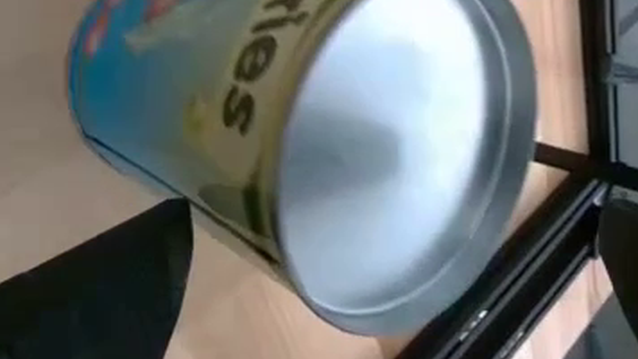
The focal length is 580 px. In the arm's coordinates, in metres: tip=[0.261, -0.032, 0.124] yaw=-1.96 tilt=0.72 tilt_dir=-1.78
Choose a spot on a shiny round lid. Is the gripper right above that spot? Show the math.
Shiny round lid: pixel (409, 131)
Going straight down, the gripper lands at: (385, 211)
Error right in the image ≈ 0.005 m
Error up in the image ≈ 0.016 m
Image right, in the arm's axes = (cos(yaw), sin(yaw)) = (cos(-1.96), sin(-1.96)) = (-0.379, -0.925)
Image up, in the arm's axes = (-sin(yaw), cos(yaw)) = (0.925, -0.379)
Move = error right × image right + error up × image up = 0.005 × (-0.379, -0.925) + 0.016 × (0.925, -0.379) = (0.013, -0.011) m
Goal = tip + move = (0.261, -0.032) + (0.013, -0.011) = (0.274, -0.043) m
Distance to move = √(0.013² + (-0.011)²) = 0.017 m
Lined up (within 0.02 m)? 0.017 < 0.02, so yes
